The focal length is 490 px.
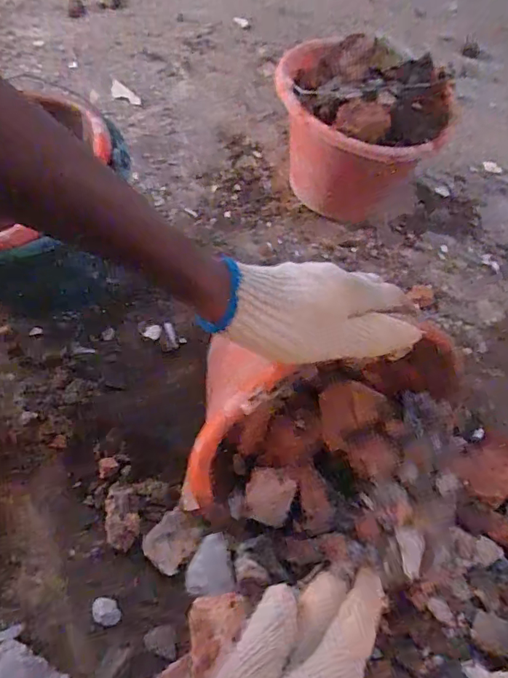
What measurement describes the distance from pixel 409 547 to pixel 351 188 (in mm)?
486

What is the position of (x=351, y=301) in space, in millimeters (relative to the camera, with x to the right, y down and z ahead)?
(70, -27, 351)

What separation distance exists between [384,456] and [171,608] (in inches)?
9.91

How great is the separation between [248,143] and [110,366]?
45.3 centimetres

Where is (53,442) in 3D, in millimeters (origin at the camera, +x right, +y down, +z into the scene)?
(-224, 116, 548)

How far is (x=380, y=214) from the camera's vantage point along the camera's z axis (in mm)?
718

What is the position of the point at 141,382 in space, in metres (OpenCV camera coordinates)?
(-0.134, 0.052, 0.586)

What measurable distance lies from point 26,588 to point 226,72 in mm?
874

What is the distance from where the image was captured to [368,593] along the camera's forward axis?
0.308 m

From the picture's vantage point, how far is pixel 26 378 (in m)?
0.584

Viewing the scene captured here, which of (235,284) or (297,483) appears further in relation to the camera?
(297,483)

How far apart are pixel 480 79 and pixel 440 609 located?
878 mm

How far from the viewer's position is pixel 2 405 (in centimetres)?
56.5

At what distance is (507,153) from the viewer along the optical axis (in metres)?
0.785

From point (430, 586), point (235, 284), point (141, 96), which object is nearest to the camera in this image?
point (235, 284)

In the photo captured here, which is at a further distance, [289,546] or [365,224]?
[365,224]

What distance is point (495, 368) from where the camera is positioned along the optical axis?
601 mm

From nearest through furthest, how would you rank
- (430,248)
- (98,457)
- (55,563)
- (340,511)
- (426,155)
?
1. (340,511)
2. (55,563)
3. (98,457)
4. (426,155)
5. (430,248)

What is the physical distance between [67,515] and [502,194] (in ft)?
2.439

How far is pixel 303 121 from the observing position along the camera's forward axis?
23.38 inches

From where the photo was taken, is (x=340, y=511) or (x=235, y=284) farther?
(x=340, y=511)

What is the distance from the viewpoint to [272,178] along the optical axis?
2.540 ft

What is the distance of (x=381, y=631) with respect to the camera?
425mm
